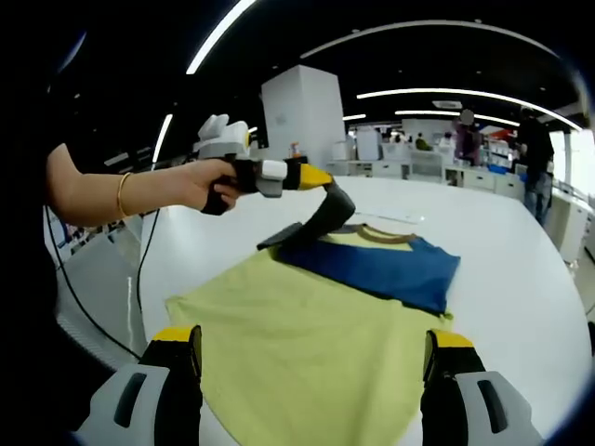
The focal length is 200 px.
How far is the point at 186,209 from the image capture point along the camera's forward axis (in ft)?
3.430

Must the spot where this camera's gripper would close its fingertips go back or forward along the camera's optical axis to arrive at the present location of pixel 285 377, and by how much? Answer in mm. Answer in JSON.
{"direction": "forward", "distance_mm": 27}

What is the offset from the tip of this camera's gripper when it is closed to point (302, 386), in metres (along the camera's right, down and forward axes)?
(-0.017, 0.080, 0.016)

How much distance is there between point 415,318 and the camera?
193mm

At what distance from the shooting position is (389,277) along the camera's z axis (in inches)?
10.45

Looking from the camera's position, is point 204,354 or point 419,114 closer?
point 204,354

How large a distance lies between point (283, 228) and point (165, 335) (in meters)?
0.448

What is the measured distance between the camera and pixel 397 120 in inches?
203.47

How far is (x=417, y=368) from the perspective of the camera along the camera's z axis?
135 millimetres

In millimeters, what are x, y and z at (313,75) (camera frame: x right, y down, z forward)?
(78, -2713, 2443)

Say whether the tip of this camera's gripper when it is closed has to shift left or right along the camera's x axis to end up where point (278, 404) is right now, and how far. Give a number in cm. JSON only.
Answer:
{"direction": "left", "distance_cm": 3.8}

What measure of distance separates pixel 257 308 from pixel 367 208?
44.7 centimetres

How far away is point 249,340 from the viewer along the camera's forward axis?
0.657 ft

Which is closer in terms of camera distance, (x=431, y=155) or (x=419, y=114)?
(x=431, y=155)

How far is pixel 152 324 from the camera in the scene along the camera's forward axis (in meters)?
0.220

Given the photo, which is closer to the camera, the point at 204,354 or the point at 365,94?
the point at 204,354

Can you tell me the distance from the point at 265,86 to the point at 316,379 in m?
3.982

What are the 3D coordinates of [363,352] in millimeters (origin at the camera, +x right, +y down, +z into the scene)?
(54, 114, 169)

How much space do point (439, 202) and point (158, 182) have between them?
740 millimetres

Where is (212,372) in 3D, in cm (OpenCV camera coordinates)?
(-10.5, 14.5, 16.0)

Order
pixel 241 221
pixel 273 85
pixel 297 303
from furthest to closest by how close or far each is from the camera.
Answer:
pixel 273 85 > pixel 241 221 > pixel 297 303

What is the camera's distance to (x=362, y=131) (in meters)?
2.244

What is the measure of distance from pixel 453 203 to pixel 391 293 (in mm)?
547

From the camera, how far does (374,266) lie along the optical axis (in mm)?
297

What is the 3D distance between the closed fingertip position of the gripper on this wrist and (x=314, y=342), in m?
0.085

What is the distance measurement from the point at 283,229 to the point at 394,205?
0.350 m

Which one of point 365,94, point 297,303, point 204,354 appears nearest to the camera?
point 204,354
